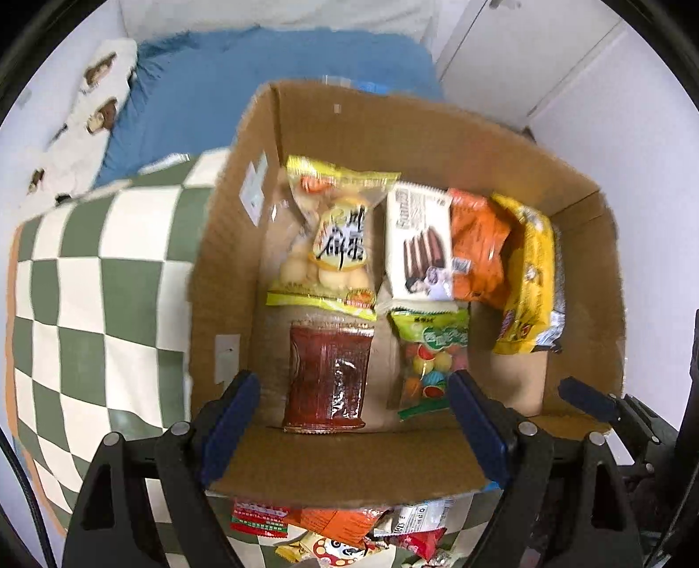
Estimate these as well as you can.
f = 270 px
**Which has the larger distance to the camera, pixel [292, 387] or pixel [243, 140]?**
Pixel [292, 387] is further.

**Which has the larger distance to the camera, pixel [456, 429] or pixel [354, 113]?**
Pixel [456, 429] is further.

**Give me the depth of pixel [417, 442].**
Its depth is about 17.8 centimetres.

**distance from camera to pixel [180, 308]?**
Pixel [180, 308] sits about 18.4 centimetres away.

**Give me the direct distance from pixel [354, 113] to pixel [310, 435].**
About 23.8 centimetres, straight-line.

